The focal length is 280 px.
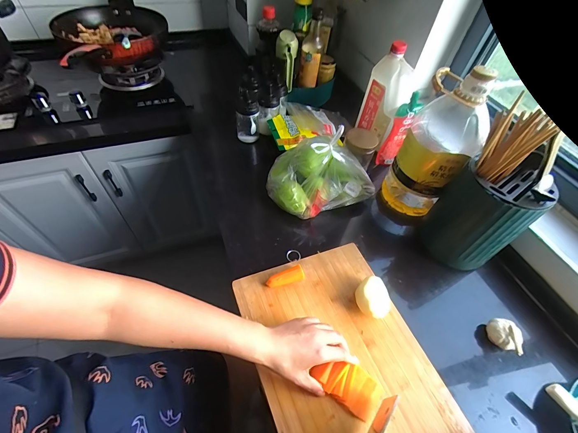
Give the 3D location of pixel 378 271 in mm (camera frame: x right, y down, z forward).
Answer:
(288, 178, 916)

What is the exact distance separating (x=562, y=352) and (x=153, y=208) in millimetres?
1169

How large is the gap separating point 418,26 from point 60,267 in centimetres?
90.0

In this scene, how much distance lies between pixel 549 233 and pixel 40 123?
1.240 meters

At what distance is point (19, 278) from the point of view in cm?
23.4

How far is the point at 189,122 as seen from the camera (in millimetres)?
817

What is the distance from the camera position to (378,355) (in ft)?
1.571

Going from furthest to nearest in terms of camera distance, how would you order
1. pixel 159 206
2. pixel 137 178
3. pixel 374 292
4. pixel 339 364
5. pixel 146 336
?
pixel 159 206
pixel 137 178
pixel 374 292
pixel 339 364
pixel 146 336

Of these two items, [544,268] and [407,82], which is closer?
[544,268]

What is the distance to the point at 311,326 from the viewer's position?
43.5 cm

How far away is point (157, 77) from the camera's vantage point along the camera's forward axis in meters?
0.924

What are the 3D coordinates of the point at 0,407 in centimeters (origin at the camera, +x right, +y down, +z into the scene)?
(-21.6, 14.2, 21.2)

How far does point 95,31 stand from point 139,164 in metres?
0.392

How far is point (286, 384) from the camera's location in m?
0.434

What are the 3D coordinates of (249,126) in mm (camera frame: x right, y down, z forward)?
(-109, -247, 777)

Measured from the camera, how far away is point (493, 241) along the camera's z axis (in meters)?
0.531

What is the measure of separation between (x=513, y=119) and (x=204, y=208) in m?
0.991

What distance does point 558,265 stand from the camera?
0.568 metres

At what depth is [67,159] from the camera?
0.768 meters

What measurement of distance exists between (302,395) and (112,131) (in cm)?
78.6

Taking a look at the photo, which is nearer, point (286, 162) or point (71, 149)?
point (286, 162)

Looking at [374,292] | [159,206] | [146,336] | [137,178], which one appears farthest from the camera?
[159,206]
